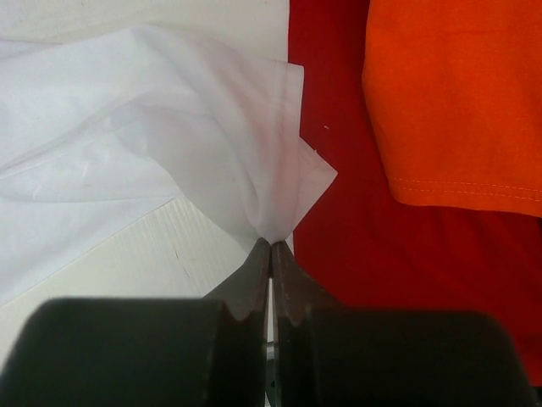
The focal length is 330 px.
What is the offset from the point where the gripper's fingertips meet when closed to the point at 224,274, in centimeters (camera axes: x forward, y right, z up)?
(11.0, -3.6, -3.4)

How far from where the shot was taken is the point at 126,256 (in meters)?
0.268

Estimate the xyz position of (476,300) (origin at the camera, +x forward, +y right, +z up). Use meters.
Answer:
(0.232, 0.145, -0.066)

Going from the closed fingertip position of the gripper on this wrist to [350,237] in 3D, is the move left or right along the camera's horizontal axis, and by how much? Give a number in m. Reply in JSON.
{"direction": "right", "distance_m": 0.058}

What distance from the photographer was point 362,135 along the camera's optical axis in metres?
0.223

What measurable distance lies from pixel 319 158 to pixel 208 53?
0.106 m

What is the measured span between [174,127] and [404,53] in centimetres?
16.0

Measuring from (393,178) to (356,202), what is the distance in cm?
3.0

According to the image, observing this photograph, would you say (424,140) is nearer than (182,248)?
Yes

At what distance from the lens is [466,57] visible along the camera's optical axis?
0.179 metres

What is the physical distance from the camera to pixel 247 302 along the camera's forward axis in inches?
3.02

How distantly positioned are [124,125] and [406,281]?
0.239 metres

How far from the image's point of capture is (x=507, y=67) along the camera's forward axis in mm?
182

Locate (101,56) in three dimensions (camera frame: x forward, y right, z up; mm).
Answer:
(243, -127, 112)

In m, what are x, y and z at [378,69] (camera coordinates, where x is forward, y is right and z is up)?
(0.187, 0.060, 0.078)

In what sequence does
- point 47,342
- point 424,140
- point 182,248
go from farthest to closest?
point 182,248 > point 424,140 > point 47,342

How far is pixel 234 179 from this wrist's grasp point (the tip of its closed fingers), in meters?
0.098

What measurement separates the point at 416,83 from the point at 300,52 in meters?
0.080

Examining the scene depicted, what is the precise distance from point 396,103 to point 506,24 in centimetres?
6.6

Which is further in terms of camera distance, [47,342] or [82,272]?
[82,272]

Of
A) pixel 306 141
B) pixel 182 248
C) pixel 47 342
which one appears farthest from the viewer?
pixel 182 248

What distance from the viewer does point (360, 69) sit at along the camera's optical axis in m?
0.215

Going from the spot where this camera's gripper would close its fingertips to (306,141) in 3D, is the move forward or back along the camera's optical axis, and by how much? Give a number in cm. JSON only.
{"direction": "forward", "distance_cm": 8.3}

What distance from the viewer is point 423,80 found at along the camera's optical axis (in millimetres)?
185

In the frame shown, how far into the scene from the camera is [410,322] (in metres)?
0.032

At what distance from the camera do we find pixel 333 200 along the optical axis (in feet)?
0.772

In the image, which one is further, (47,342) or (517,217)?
(517,217)
